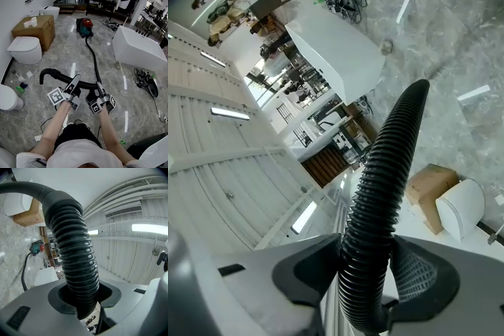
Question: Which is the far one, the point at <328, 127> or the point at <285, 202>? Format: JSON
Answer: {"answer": "point at <328, 127>"}

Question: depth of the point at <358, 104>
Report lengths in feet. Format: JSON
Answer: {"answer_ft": 8.5}

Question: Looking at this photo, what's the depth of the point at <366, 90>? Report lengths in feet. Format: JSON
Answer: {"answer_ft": 5.2}

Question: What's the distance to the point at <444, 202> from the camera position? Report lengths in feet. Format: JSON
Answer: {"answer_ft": 2.6}

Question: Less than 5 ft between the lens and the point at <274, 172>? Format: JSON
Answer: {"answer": false}

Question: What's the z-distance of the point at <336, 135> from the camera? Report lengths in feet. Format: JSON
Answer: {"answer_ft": 15.2}

